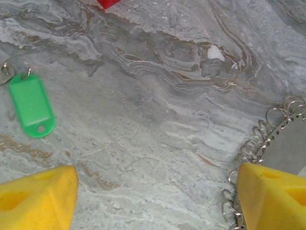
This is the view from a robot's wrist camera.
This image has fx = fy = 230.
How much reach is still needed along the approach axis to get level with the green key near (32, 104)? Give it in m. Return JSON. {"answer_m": 0.071}
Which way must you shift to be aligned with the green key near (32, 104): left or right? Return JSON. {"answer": "left"}
